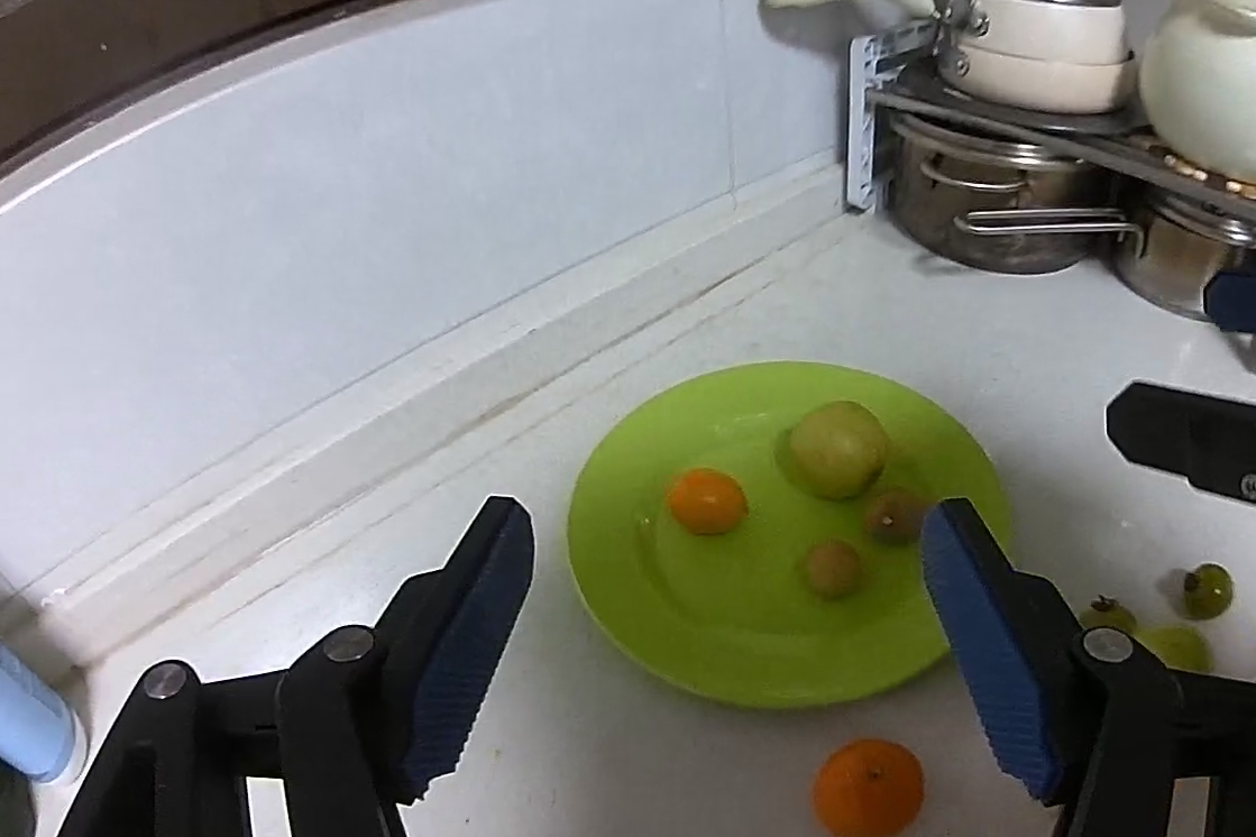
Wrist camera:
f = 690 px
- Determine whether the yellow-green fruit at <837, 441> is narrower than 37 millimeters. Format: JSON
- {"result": false}
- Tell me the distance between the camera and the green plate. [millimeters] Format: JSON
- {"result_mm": 300}
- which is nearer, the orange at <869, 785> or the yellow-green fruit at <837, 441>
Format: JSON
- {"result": "orange"}
